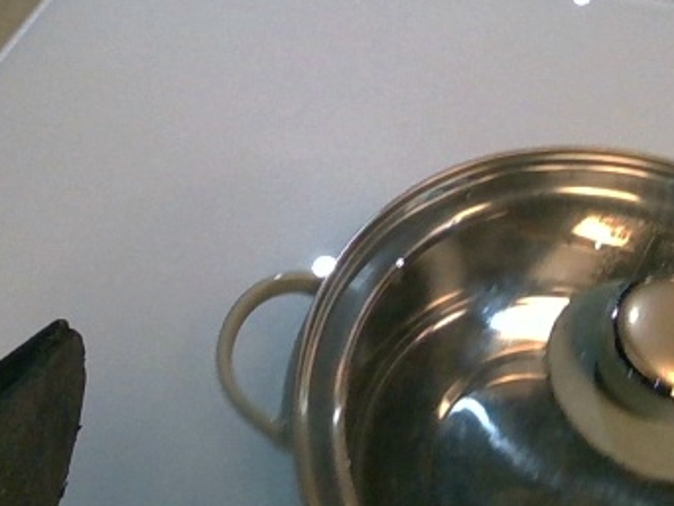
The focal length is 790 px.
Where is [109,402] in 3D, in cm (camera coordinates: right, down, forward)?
(-12.8, 8.4, 44.9)

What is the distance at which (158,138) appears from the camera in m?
0.564

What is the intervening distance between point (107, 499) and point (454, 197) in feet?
0.793

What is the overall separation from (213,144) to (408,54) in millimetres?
173

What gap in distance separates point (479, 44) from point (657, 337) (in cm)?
42.3

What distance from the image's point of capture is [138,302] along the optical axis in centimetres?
48.6

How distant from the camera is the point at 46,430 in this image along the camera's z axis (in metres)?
0.090

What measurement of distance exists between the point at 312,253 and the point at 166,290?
0.094 meters

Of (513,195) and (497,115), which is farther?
(497,115)

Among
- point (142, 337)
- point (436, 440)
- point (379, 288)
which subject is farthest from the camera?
point (142, 337)

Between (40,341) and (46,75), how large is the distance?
0.563 meters

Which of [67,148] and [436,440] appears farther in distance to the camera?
[67,148]

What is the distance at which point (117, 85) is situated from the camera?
1.952 feet

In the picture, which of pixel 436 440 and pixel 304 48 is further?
pixel 304 48

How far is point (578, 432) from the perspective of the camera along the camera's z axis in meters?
0.252

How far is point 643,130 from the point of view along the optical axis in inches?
22.20

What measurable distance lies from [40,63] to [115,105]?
3.22 inches

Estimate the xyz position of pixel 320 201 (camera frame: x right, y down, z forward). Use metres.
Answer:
(-0.011, -0.035, 0.529)

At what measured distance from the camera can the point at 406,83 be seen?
0.593 meters

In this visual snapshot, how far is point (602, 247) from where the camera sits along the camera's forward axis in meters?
0.361

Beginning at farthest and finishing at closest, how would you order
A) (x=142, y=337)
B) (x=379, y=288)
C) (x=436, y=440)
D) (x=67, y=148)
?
(x=67, y=148)
(x=142, y=337)
(x=436, y=440)
(x=379, y=288)

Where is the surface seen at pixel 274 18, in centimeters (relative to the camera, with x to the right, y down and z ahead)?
(-5.1, -19.5, 63.8)

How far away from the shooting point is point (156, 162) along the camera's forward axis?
21.68 inches
